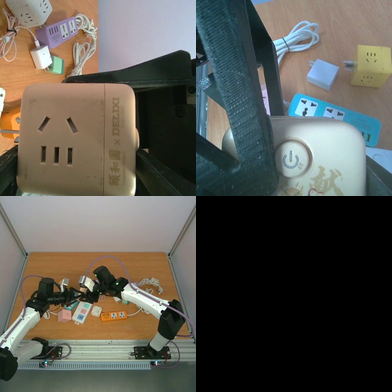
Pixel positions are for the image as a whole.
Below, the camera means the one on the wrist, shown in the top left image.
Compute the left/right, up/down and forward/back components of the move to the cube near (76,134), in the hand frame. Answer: 0.0cm to the right, 2.3cm up, 1.2cm back.
